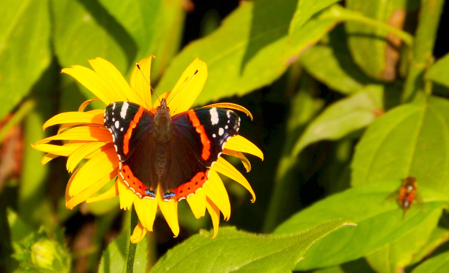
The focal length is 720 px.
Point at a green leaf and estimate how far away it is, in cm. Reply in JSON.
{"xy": [343, 117], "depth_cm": 37.7}
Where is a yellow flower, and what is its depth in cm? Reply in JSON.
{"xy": [106, 158], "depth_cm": 27.9}
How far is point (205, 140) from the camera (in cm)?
28.0
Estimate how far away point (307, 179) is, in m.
0.442
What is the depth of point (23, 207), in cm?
43.9
